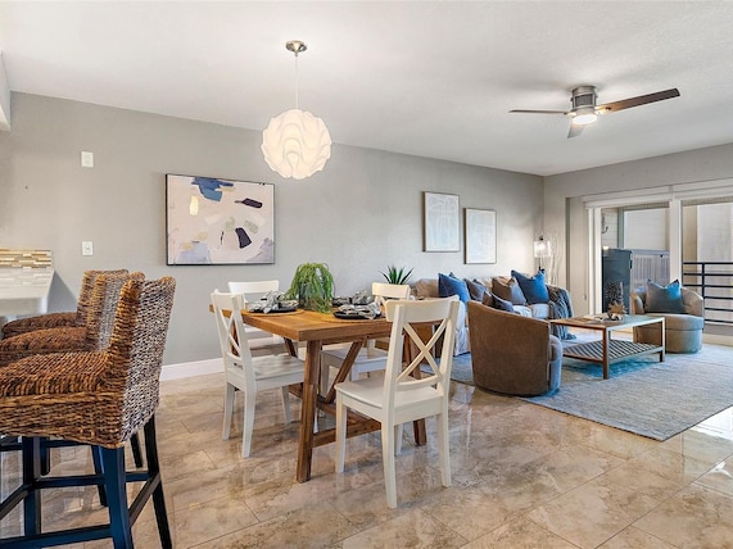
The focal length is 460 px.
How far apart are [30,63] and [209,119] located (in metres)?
1.43

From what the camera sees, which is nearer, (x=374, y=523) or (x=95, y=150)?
(x=374, y=523)

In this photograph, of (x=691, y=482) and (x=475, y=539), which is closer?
(x=475, y=539)

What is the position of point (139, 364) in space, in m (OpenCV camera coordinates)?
(-0.66, 0.26, 1.35)

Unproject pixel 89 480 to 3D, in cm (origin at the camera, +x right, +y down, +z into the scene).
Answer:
(-95, 71, 161)

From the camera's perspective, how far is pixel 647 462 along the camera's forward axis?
2357mm

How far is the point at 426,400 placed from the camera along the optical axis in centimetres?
211

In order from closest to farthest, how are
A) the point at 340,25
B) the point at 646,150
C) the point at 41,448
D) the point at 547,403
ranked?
the point at 41,448, the point at 340,25, the point at 547,403, the point at 646,150

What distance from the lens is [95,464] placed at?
205cm

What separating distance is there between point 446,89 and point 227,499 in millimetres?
3155

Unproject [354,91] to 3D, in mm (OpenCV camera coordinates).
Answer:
(-90, -1453, 3637)

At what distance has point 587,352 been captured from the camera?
4.48 meters

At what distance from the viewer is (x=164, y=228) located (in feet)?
13.9

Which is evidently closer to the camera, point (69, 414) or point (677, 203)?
point (69, 414)

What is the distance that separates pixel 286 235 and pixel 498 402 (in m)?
2.73

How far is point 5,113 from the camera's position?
3372mm

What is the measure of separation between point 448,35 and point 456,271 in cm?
398

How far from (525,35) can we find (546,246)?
493cm

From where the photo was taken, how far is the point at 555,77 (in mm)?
3341

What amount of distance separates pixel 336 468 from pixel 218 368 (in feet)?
8.28

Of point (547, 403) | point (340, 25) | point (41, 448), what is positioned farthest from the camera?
point (547, 403)

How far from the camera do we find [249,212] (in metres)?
4.60

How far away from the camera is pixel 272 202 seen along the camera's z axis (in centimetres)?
473
